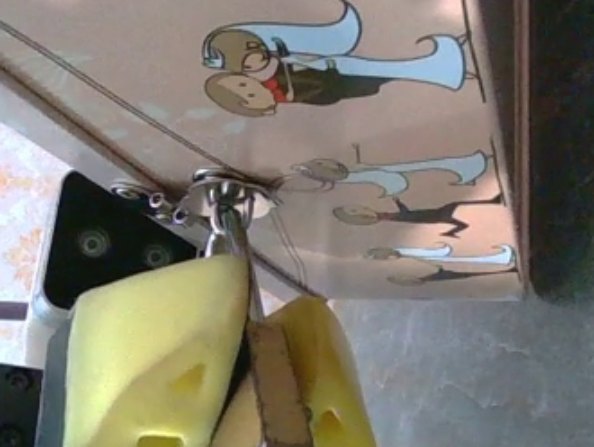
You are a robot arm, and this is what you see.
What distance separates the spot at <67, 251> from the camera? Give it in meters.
Close to 0.187 meters.

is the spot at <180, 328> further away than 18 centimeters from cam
No.

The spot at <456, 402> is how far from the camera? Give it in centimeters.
Somewhere near 29.2 centimeters.

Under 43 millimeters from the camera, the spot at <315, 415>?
No.

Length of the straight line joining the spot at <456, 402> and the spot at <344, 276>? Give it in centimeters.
Best guess: 11.4 centimeters.

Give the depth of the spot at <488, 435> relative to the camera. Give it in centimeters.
Around 25.4 centimeters.

